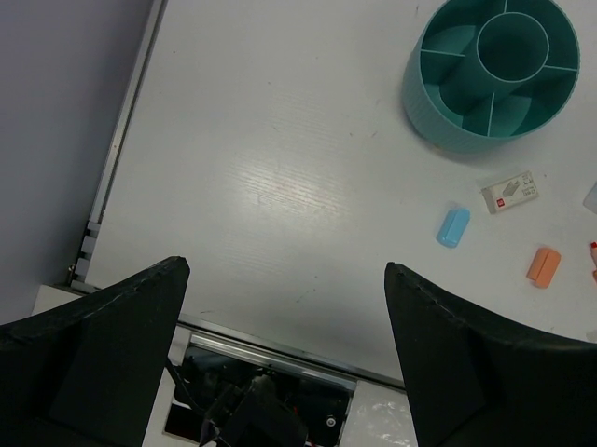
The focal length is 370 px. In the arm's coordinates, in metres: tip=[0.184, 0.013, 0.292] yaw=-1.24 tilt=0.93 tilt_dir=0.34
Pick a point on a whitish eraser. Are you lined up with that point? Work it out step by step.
Whitish eraser: pixel (517, 190)
Where the gripper would land if lowered vertically: (299, 251)
Offset right in the image ≈ 0.247 m
Offset up in the image ≈ 0.070 m
Image right, in the arm's axes = (cos(yaw), sin(yaw)) = (cos(-1.24), sin(-1.24)) = (0.325, -0.946)
Image up, in the arm's axes = (-sin(yaw), cos(yaw)) = (0.946, 0.325)
Move = offset right × image right + offset up × image up = 0.247 × (0.325, -0.946) + 0.070 × (0.946, 0.325) = (0.146, -0.211) m
New position = tip + move = (0.184, 0.013) + (0.146, -0.211) = (0.330, -0.198) m
Length of the move = √(0.146² + (-0.211)²) = 0.257 m
Lined up (within 0.02 m)? 0.257 ≥ 0.02, so no
